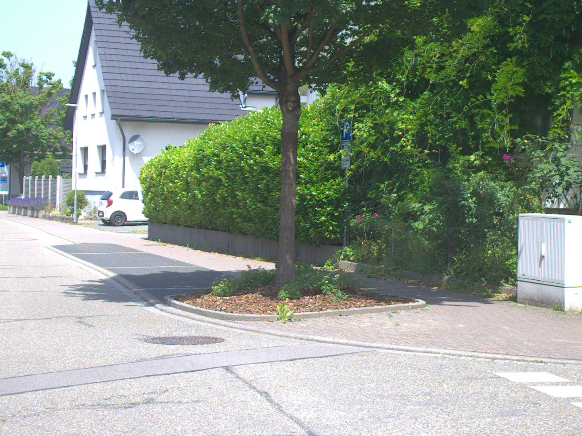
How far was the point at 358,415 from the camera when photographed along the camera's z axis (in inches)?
333

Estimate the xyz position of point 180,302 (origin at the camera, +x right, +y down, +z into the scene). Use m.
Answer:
(-1.39, 1.06, 15.73)

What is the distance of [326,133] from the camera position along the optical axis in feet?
78.1

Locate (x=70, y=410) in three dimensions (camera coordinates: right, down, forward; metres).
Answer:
(-1.50, 1.31, 8.49)

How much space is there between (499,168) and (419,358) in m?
10.7

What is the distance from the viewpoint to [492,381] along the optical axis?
1026 cm

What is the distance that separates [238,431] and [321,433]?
20.8 inches

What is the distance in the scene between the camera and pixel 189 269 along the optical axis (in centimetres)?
2218

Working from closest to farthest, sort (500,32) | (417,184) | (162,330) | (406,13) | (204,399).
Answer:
(204,399), (162,330), (406,13), (500,32), (417,184)

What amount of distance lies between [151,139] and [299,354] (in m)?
41.1

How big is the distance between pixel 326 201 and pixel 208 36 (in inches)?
298

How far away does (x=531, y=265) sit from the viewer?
1604 cm

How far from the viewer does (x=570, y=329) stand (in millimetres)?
13795

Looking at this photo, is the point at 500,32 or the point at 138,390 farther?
the point at 500,32

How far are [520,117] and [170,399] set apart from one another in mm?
12968

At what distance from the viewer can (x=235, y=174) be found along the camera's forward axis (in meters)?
27.8

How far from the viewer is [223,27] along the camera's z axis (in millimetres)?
16096

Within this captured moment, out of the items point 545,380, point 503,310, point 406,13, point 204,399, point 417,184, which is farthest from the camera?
point 417,184

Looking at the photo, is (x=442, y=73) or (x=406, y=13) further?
(x=442, y=73)

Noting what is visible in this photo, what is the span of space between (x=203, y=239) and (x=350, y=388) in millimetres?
23136

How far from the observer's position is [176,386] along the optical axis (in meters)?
9.71

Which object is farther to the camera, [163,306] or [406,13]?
[406,13]

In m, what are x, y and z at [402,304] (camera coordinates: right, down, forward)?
(1.35, 1.04, 15.09)
